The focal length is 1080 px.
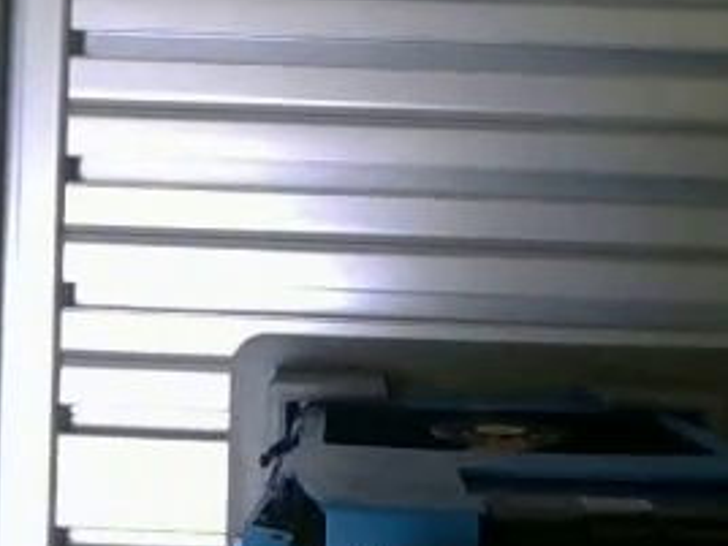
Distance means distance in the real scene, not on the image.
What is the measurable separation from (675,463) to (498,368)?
11.3 centimetres

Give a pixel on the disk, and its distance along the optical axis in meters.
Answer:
(598,528), 0.191 meters

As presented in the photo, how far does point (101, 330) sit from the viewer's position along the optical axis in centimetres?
34.3

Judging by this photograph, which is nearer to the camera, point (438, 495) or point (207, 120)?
point (438, 495)

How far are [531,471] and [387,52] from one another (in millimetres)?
166

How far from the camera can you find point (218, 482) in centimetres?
34.2

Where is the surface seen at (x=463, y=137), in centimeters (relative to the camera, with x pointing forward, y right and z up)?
(34.5, 3.1, 4.3)

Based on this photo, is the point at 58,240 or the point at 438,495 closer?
the point at 438,495

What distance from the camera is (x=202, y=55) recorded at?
345mm

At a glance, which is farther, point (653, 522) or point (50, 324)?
point (50, 324)

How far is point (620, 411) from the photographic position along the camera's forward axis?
312mm

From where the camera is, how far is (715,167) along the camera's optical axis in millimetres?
347

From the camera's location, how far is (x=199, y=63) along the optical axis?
34.5cm

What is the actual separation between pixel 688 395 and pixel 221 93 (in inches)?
6.97

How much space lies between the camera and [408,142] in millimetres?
345

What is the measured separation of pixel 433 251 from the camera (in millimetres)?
344

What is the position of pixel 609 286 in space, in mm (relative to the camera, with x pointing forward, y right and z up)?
(345, 78, -4)

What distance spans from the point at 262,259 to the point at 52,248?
0.067 meters
